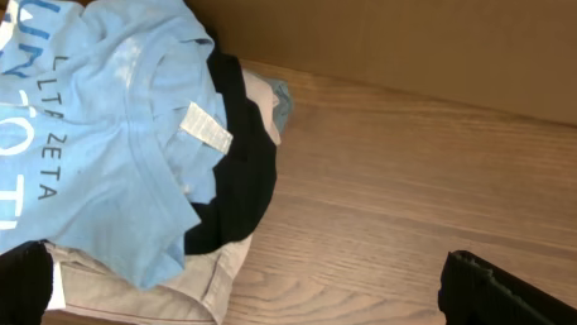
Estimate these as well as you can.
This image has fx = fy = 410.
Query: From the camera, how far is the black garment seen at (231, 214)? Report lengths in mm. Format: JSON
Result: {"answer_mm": 357}
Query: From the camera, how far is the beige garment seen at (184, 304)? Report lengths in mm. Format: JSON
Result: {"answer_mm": 371}
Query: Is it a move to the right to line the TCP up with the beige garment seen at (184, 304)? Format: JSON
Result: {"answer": false}
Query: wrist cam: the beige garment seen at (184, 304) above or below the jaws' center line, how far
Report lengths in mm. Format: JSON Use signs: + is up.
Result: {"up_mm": -241}
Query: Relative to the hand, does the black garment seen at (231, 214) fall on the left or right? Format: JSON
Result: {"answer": "left"}
